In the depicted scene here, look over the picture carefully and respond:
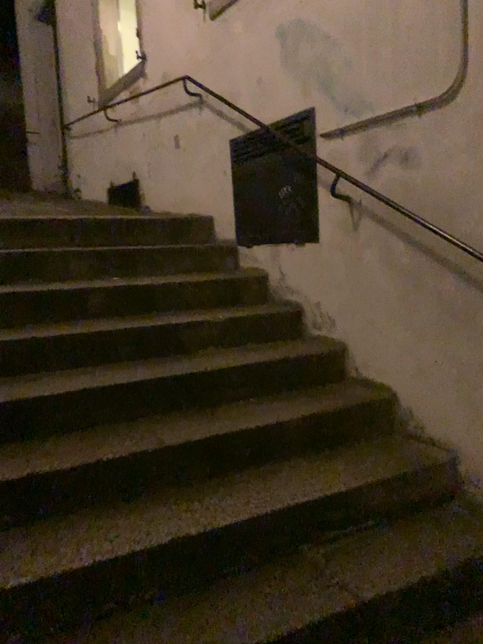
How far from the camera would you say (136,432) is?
195cm

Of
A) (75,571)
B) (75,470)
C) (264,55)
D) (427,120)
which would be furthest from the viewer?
(264,55)

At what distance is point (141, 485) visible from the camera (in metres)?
1.85

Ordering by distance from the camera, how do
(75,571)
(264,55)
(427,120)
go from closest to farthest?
(75,571)
(427,120)
(264,55)

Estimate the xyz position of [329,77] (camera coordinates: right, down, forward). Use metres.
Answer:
(0.40, -1.07, 2.41)

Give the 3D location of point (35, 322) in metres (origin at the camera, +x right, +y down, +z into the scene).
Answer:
(-0.92, 0.03, 2.41)

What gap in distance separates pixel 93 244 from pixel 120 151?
203 cm

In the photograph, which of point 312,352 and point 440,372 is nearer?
point 440,372

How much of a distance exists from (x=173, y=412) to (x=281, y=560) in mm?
715

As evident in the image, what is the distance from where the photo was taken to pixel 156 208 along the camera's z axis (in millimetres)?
4125

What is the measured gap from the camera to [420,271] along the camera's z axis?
209cm

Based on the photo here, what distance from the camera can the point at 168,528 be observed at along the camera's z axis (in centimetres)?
161

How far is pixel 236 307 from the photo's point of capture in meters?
2.85

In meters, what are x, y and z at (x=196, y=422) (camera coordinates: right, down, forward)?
(-0.17, 0.41, 2.04)

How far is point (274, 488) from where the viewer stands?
6.02 feet

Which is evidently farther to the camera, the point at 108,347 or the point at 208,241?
the point at 208,241

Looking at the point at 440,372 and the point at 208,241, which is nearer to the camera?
the point at 440,372

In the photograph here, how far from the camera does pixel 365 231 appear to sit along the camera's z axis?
233cm

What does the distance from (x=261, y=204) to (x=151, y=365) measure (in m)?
1.18

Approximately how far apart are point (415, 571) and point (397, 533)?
0.19 metres

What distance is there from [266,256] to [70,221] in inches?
50.4

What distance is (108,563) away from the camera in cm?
151

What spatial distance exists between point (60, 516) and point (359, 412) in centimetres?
124
